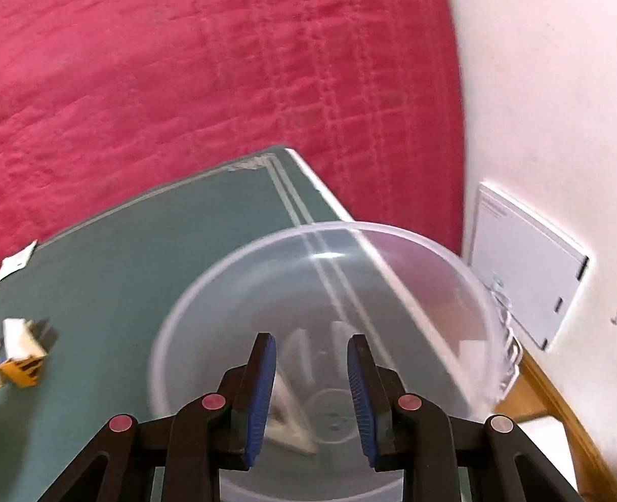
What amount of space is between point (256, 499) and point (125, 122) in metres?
0.682

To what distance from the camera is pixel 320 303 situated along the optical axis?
9.72 inches

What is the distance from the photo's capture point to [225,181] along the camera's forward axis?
519 mm

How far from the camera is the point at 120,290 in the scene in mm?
322

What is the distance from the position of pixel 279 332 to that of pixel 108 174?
0.593 meters

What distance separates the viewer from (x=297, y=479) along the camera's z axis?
0.452 feet

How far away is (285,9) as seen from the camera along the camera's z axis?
1.654 ft

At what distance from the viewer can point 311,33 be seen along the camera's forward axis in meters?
0.544

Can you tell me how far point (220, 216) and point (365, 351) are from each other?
1.149 feet

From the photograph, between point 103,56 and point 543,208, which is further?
point 543,208

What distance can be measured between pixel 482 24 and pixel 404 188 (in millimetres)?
498

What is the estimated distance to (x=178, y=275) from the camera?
1.055ft

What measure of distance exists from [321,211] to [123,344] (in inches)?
10.27

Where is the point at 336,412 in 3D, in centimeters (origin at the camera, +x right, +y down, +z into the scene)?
(1.7, 9.6, 16.9)

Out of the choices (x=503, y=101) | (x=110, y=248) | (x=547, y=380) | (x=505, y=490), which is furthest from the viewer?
(x=547, y=380)

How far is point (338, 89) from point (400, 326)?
578 mm

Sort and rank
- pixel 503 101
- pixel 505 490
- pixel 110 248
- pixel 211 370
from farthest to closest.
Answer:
pixel 503 101, pixel 110 248, pixel 211 370, pixel 505 490

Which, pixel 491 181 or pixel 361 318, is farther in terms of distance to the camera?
pixel 491 181

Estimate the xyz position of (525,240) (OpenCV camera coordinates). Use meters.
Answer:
(0.554, -0.032, 0.662)

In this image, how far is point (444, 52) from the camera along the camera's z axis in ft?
2.035

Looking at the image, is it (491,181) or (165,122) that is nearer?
(165,122)

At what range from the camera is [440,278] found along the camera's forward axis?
0.217 metres

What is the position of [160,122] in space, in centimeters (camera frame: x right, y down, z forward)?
(-30.8, -27.1, 56.3)
